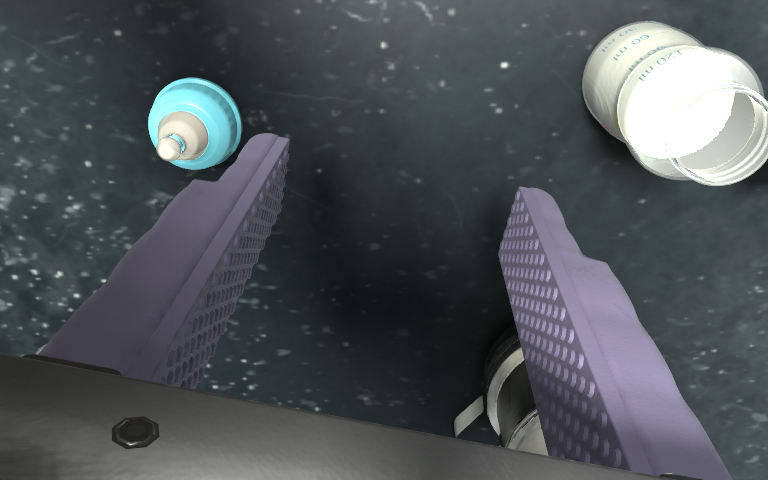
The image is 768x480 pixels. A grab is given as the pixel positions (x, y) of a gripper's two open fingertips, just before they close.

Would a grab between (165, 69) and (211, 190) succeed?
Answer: Yes

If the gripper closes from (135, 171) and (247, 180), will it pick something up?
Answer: No

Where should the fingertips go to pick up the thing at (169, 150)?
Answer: [[146, 84], [233, 173]]

